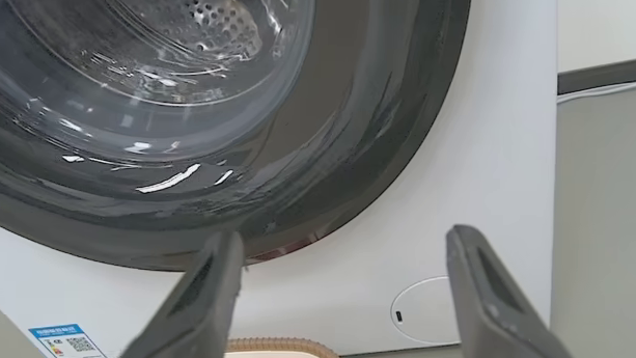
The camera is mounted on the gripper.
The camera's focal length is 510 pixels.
At what distance from the camera does the spot at pixel <508, 120> appear? I need it in inches. Tell me briefly. -> It's about 14.8 inches away.
At what distance from the camera does the spot at pixel <215, 182> appear? I need it in inches. Tell me briefly. -> It's about 15.9 inches away.
At what distance from the camera does the spot at pixel <487, 166> appear? I need it in inches. Tell me briefly. -> It's about 15.9 inches away.
At what distance from the camera does the spot at pixel <114, 11> appear? I need it in inches. Tell me briefly. -> It's about 15.6 inches away.
At what distance from the camera does the spot at pixel <440, 84> appear? I need it in inches. Tell me briefly. -> It's about 13.1 inches away.
At what distance from the camera does the spot at pixel <221, 217> appear? I need it in inches. Tell me briefly. -> It's about 16.5 inches away.
At what distance from the camera does the spot at pixel <515, 39> appear? I need it in inches. Tell me briefly. -> That's 13.2 inches.
